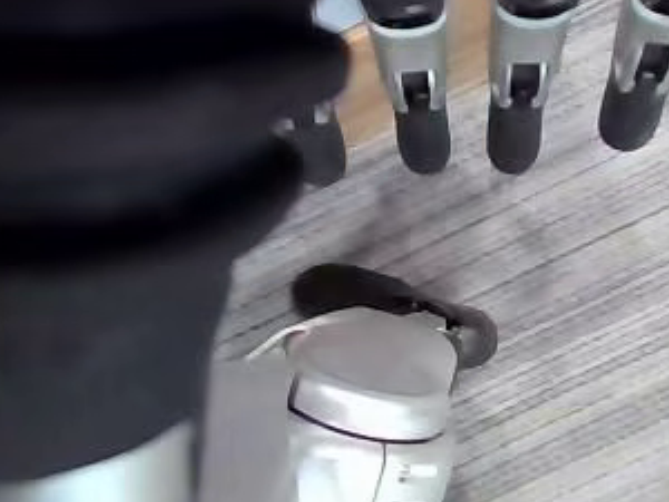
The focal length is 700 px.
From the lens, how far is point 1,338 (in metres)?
0.056

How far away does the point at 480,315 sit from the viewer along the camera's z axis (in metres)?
0.595

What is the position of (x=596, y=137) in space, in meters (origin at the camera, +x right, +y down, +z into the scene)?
(0.225, -0.098, 0.589)

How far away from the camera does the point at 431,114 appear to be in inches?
6.57

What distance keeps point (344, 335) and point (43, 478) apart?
0.795 ft

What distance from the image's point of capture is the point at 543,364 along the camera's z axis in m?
0.586

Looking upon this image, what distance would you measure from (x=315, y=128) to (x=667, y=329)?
0.516 meters

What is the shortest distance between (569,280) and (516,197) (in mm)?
84

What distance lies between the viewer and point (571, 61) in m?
0.594

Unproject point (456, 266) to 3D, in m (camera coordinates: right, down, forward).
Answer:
(0.105, 0.013, 0.598)

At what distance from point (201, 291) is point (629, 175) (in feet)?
1.926

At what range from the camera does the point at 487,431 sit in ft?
1.929

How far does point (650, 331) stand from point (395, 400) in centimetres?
38.8

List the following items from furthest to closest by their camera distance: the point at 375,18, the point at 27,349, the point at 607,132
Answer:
the point at 607,132 → the point at 375,18 → the point at 27,349

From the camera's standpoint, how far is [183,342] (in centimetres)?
6.7

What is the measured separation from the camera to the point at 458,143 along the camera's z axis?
600mm

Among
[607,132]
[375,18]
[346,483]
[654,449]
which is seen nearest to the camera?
[375,18]

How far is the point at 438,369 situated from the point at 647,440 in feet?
1.193

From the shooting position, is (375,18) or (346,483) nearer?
(375,18)

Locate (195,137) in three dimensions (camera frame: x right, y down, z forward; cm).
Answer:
(-1.0, -0.8, 5.3)

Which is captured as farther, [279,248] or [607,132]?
[279,248]

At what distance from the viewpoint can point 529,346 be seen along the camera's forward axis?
1.927 feet

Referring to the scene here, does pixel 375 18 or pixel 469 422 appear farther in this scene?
pixel 469 422
